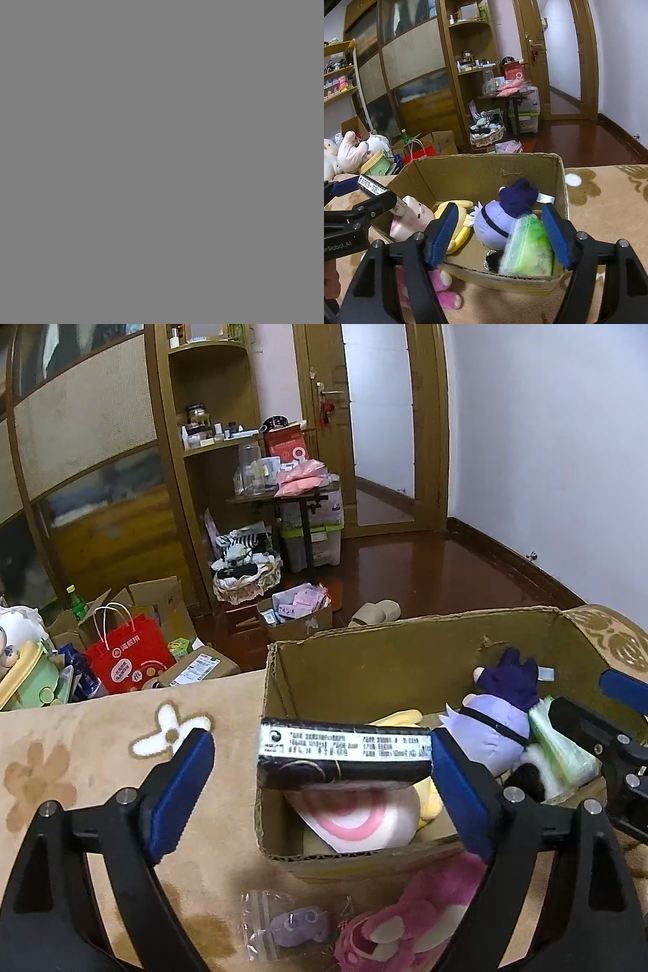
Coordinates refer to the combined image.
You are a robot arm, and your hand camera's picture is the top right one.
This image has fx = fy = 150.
<question>How far into the scene is pixel (538, 113), counting from the camera?
Options: 368.0 cm | 134.1 cm | 222.1 cm</question>
<answer>134.1 cm</answer>
<question>How far into the scene is the cardboard box near (486, 172), counting from the camera?
Options: 22.3 cm | 11.2 cm | 88.3 cm | 44.3 cm</question>
<answer>22.3 cm</answer>
<question>How far into the scene is pixel (492, 192), counting from the camera?
Options: 8.7 cm | 24.1 cm | 17.2 cm | 12.3 cm</question>
<answer>24.1 cm</answer>
<question>How far into the scene is pixel (455, 183), counting from the camera?
Options: 25.7 cm | 11.9 cm | 2.6 cm | 5.5 cm</question>
<answer>25.7 cm</answer>
<question>How far into the scene is the purple plush near (504, 219), counting from the camera?
Options: 8.6 cm | 36.8 cm | 76.3 cm | 17.8 cm</question>
<answer>17.8 cm</answer>
<question>How far into the scene is the green tissue pack near (528, 247), counting from the camera?
Options: 12.6 cm | 26.5 cm</question>
<answer>12.6 cm</answer>
<question>how far is pixel (474, 66) from the purple plush near (504, 219) in real life
Options: 131.6 cm | 239.9 cm</question>
<answer>131.6 cm</answer>
<question>Identify the one closer to the camera: the pink-and-white plush near (408, 219) or pixel (492, 285).
Options: the pink-and-white plush near (408, 219) | pixel (492, 285)</question>
<answer>pixel (492, 285)</answer>
